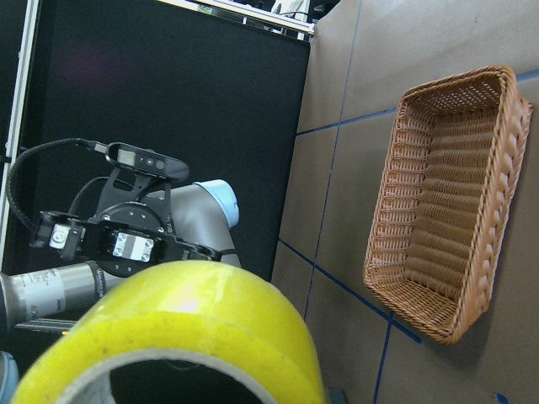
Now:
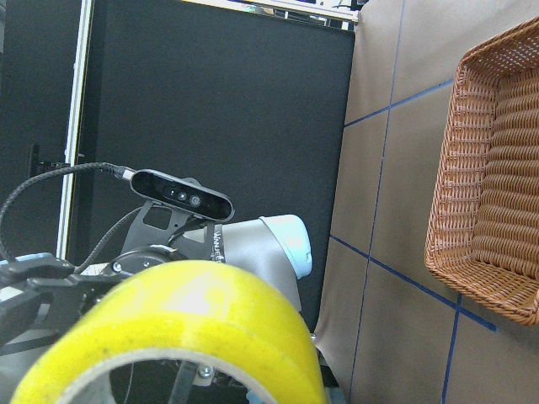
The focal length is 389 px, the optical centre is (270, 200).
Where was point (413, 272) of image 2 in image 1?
[352, 283]
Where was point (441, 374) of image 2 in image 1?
[373, 379]
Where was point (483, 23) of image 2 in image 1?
[425, 61]
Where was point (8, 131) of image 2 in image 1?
out of view
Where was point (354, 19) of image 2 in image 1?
[310, 32]
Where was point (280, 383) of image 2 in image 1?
moved
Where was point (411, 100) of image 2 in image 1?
[358, 120]
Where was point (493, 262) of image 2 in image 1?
[421, 282]
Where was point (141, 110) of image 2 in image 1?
[91, 106]
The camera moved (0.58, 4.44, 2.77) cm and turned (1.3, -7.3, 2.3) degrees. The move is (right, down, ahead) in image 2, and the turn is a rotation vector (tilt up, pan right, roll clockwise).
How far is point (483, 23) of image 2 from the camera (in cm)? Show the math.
In image 1: (425, 61)
Lens distortion: small
Corrected for the turn = (425, 61) rotated by (-1.3, 7.3, -2.3) degrees = (478, 55)
Parallax in y = 55 − 23 = 32 px
Pixels from centre = 55 − 200 = -145 px
Depth = (focal length × move down − pixels from centre × move ahead) ÷ parallax = (389 × 4.44 − (-145) × 2.77) ÷ 32 = (1727.16 − (-401.65)) ÷ 32 = 2128.81 ÷ 32 = 66.5 cm
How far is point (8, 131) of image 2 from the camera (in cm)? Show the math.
In image 1: out of view, so can't triangulate
Depth by eye ≈ 123.6 cm
